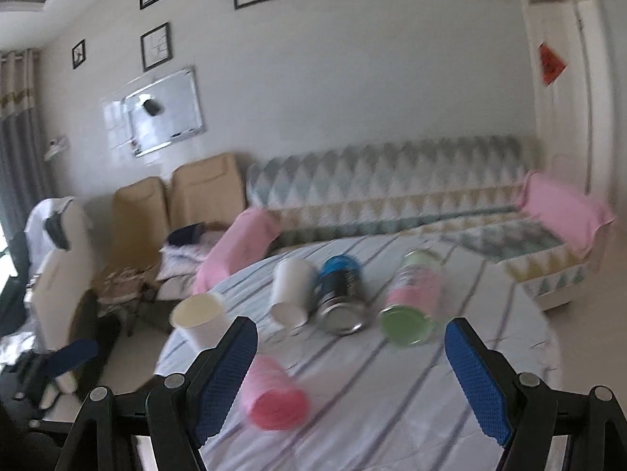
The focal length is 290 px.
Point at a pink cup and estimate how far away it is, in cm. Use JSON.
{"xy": [274, 403], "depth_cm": 23.0}
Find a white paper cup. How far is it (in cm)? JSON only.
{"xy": [295, 277], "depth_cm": 40.2}
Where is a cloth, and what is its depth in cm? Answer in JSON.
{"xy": [574, 215], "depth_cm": 101.4}
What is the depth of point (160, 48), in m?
1.187
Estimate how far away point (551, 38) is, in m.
1.599
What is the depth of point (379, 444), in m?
0.217
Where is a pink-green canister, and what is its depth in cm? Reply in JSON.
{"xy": [408, 315], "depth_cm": 30.7}
